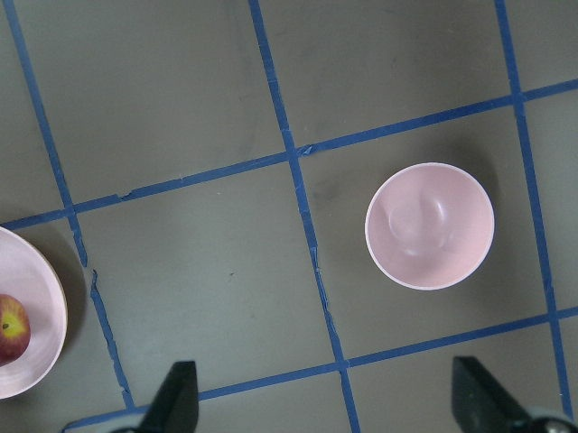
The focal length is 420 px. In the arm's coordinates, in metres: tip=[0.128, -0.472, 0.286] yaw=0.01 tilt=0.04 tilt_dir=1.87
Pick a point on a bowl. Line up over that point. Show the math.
Bowl: pixel (430, 214)
Where the gripper would land: (307, 253)
Offset right in the picture ≈ 0.127 m
Offset up in the picture ≈ 0.040 m
Picture right, in the arm's axes = (cos(yaw), sin(yaw)) = (cos(0.01), sin(0.01)) = (1.000, 0.010)
Picture up, in the arm's axes = (-sin(yaw), cos(yaw)) = (-0.010, 1.000)
Move = offset right × picture right + offset up × picture up = 0.127 × (1.000, 0.010) + 0.040 × (-0.010, 1.000) = (0.127, 0.041) m
Goal = tip + move = (0.128, -0.472) + (0.127, 0.041) = (0.255, -0.431) m
Distance to move = √(0.127² + 0.041²) = 0.133 m
Lined up already (within 0.02 m)? 0.133 ≥ 0.02, so no
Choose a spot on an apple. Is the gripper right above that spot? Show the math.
Apple: pixel (14, 324)
Where the gripper would land: (307, 253)
Offset right in the picture ≈ -0.298 m
Offset up in the picture ≈ -0.062 m
Picture right, in the arm's axes = (cos(yaw), sin(yaw)) = (cos(0.01), sin(0.01)) = (1.000, 0.010)
Picture up, in the arm's axes = (-sin(yaw), cos(yaw)) = (-0.010, 1.000)
Move = offset right × picture right + offset up × picture up = -0.298 × (1.000, 0.010) + (-0.062) × (-0.010, 1.000) = (-0.297, -0.065) m
Goal = tip + move = (0.128, -0.472) + (-0.297, -0.065) = (-0.169, -0.537) m
Distance to move = √((-0.297)² + (-0.065)²) = 0.304 m
Lined up (within 0.02 m)? 0.304 ≥ 0.02, so no
